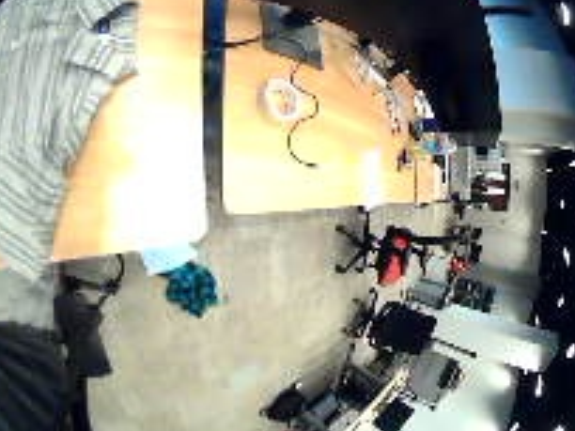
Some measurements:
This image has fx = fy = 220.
What depth does the camera see the spot at (190, 297) at? (in cm) Return JSON.
Answer: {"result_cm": 109.0}
What depth does the camera see the spot at (114, 347) at? (in cm) Return JSON.
Answer: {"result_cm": 85.6}
What depth does the camera see the spot at (252, 240) at? (in cm) Return JSON.
Answer: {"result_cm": 143.8}
What depth does the camera see the spot at (142, 83) at? (in cm) Return JSON.
Answer: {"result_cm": 28.6}
What depth does the camera see the spot at (139, 204) at? (in cm) Return JSON.
Answer: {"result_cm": 31.2}
What depth does the camera see the spot at (139, 215) at? (in cm) Return JSON.
Answer: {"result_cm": 31.3}
